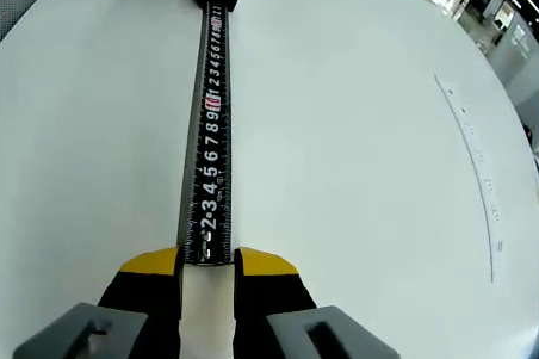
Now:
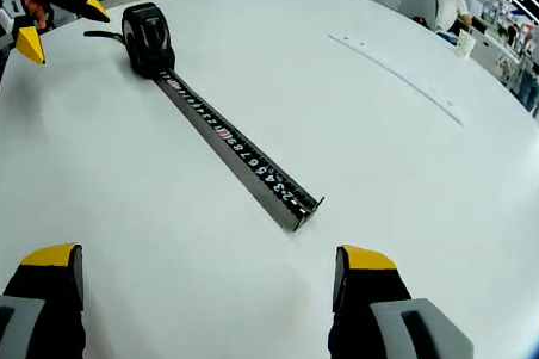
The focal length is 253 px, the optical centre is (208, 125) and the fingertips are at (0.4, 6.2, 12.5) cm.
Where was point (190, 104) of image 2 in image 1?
[210, 50]
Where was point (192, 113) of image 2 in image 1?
[203, 60]
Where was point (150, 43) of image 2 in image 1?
out of view
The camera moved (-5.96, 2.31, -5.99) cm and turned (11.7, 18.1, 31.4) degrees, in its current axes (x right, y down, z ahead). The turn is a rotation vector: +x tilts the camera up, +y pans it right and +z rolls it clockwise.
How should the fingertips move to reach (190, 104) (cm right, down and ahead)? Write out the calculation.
Same point in image 1: (210, 50)
Lens distortion: small
Without the rotation = (210, 50) rotated by (-11.7, -18.1, -31.4) degrees = (105, 131)
Shift in x = 105 − 190 = -85 px
Pixels from centre = 105 − 208 = -103 px
Depth = (focal length × move right − pixels from centre × move ahead) ÷ shift = (253 × (-5.96) − (-103) × (-5.99)) ÷ (-85) = (-1507.88 − 616.97) ÷ (-85) = -2124.85 ÷ (-85) = 25.0 cm
Right of the camera = (x − centre x) × depth ÷ focal length = (190 − 208) × 25.0 ÷ 253 = -1.8 cm
Down from the camera = (y − centre y) × depth ÷ focal length = (104 − 125) × 25.0 ÷ 253 = -2.1 cm
From the fingertips = (right, down, depth) − fingertips = (-1.8, -2.1, 25.0) − (0.4, 6.2, 12.5) = (-2.2, -8.3, 12.5) cm
Between the fingers? no
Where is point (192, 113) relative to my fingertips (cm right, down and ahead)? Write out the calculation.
Same point in image 1: (203, 60)
Lens distortion: small
Without the rotation = (203, 60) rotated by (-11.7, -18.1, -31.4) degrees = (103, 143)
Shift in x = 103 − 192 = -89 px
Pixels from centre = 103 − 208 = -105 px
Depth = (focal length × move right − pixels from centre × move ahead) ÷ shift = (253 × (-5.96) − (-105) × (-5.99)) ÷ (-89) = (-1507.88 − 628.95) ÷ (-89) = -2136.83 ÷ (-89) = 24.0 cm
Right of the camera = (x − centre x) × depth ÷ focal length = (192 − 208) × 24.0 ÷ 253 = -1.5 cm
Down from the camera = (y − centre y) × depth ÷ focal length = (113 − 125) × 24.0 ÷ 253 = -1.1 cm
From the fingertips = (right, down, depth) − fingertips = (-1.5, -1.1, 24.0) − (0.4, 6.2, 12.5) = (-1.9, -7.3, 11.5) cm
Between the fingers? no
